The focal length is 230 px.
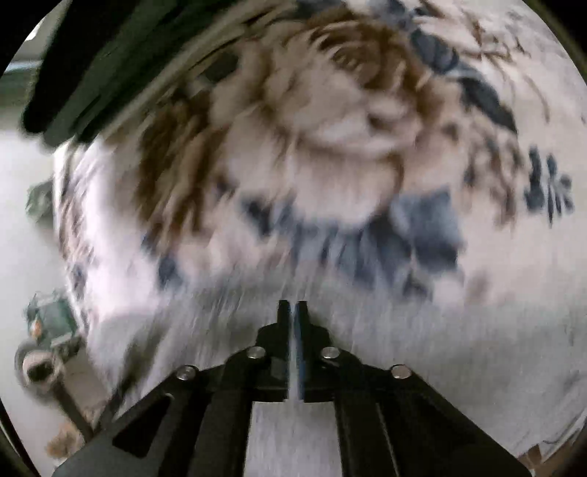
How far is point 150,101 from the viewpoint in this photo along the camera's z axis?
14.5 cm
